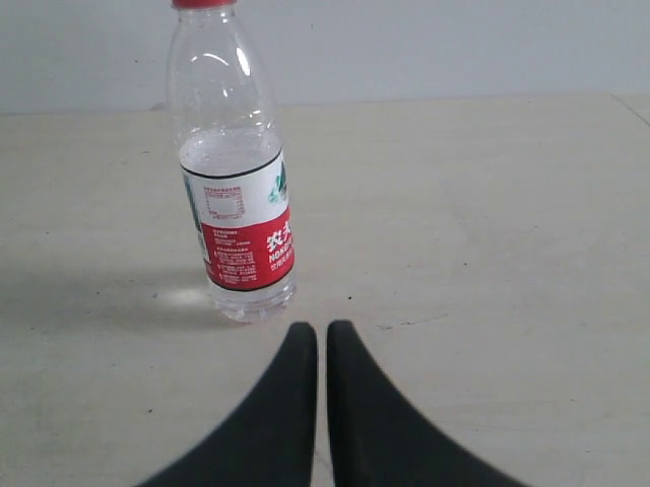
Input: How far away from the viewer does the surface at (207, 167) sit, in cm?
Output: 28 cm.
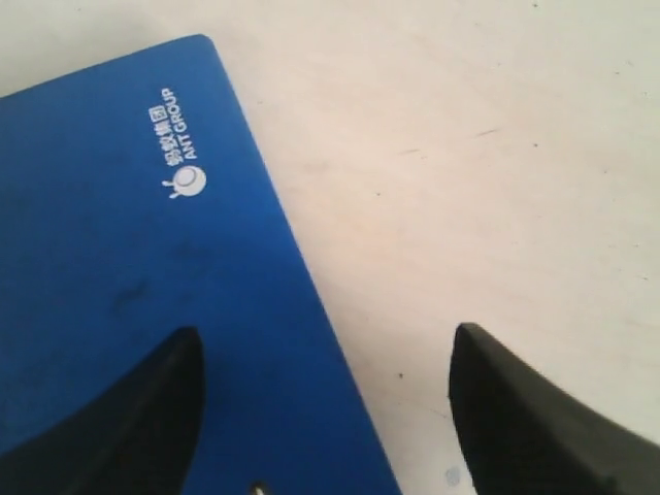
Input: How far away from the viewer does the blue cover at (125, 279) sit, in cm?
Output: 13 cm.
